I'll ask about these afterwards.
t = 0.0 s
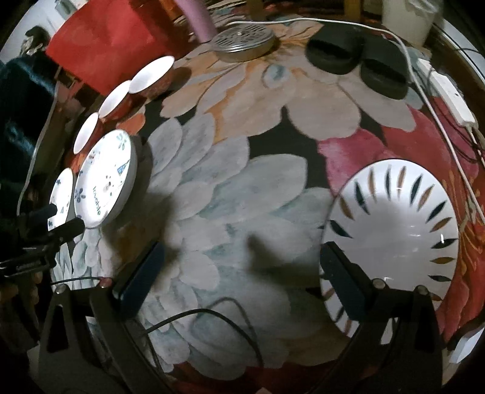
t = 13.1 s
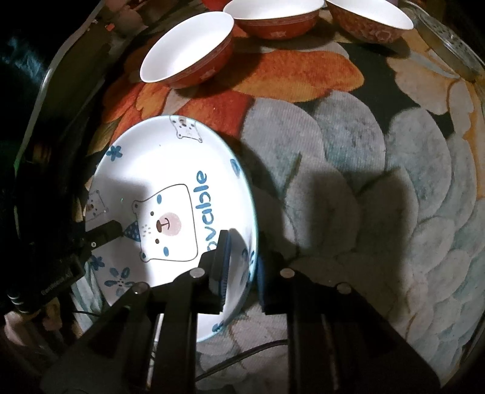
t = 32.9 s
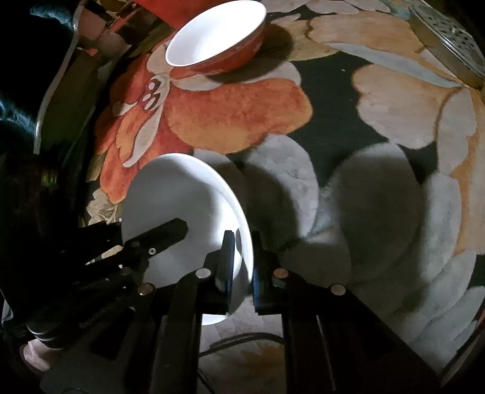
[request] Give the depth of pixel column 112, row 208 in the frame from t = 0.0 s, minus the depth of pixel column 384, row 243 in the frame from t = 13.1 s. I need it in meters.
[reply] 0.119 m.
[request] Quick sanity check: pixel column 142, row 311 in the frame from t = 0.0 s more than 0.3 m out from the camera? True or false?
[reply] False.
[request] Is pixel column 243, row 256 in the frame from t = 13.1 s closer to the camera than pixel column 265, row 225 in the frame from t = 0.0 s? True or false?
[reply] True.
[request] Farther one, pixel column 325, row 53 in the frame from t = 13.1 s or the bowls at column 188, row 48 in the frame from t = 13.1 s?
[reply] The bowls at column 188, row 48 in the frame from t = 13.1 s.
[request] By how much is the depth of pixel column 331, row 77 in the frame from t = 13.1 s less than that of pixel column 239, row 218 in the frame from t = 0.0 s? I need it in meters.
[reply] 0.080 m.
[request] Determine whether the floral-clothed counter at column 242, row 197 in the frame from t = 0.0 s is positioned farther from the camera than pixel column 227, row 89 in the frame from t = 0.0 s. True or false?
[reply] False.
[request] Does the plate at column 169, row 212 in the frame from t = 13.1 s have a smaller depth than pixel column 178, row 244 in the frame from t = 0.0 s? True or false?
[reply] True.
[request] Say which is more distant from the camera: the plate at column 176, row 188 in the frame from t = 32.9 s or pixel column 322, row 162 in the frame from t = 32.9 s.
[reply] The plate at column 176, row 188 in the frame from t = 32.9 s.
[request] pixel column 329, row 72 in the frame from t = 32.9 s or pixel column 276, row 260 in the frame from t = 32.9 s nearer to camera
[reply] Pixel column 276, row 260 in the frame from t = 32.9 s.
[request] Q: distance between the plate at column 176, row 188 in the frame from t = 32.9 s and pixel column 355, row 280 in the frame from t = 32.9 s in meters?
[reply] Around 0.157 m.
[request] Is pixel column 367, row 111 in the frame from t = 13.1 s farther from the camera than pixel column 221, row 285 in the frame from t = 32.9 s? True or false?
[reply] True.
